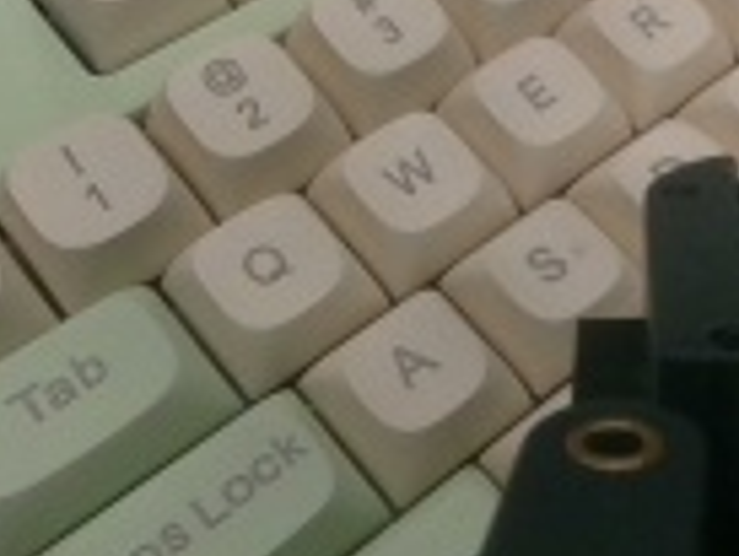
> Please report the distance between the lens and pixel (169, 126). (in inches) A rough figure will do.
5 in
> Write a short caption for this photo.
Robot gripper over a keyboard
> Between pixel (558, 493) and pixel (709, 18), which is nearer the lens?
pixel (558, 493)
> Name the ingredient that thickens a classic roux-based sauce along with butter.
Flour
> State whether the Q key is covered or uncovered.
Uncovered
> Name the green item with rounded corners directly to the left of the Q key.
Tab key
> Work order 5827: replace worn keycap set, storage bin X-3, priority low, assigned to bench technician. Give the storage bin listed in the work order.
X-3
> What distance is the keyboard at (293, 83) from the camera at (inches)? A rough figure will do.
5 in
